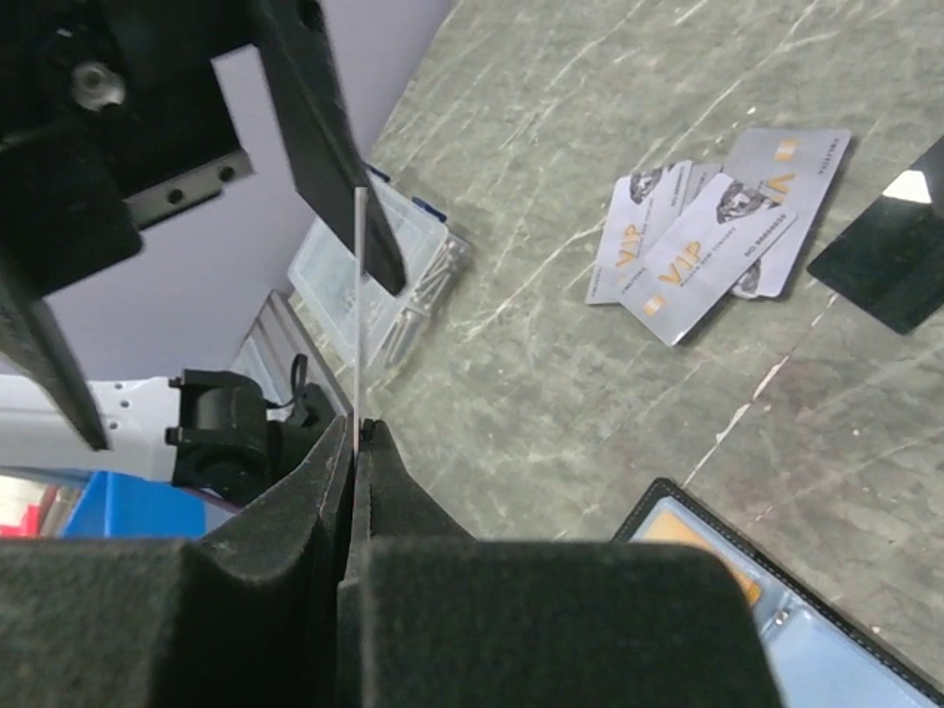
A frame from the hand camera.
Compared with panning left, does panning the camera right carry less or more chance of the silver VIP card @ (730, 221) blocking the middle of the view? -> more
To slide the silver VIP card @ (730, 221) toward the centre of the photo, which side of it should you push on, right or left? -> right
